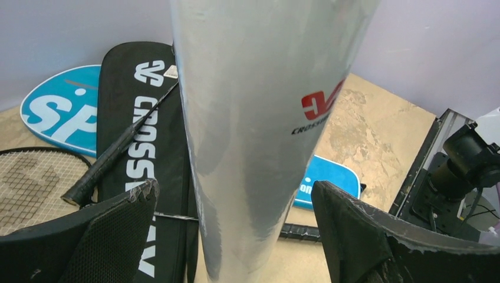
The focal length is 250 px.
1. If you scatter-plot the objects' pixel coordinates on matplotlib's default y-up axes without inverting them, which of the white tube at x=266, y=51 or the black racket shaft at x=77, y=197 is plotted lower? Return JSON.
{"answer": "the white tube"}
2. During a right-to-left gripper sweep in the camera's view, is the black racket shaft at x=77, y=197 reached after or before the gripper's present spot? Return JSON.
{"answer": "after"}
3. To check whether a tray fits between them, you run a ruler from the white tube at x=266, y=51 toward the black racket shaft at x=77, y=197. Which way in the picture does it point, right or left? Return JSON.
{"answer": "left"}
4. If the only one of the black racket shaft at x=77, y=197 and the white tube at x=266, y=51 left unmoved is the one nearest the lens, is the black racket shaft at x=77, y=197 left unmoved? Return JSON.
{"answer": "no"}
